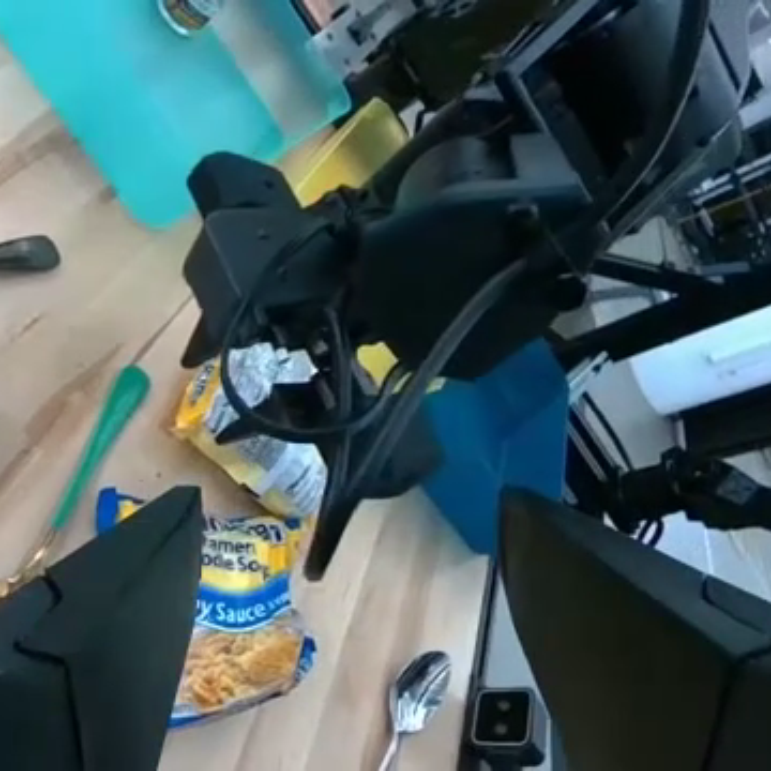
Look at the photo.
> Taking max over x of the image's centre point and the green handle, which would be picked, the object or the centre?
the centre
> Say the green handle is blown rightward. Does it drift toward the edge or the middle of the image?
the middle
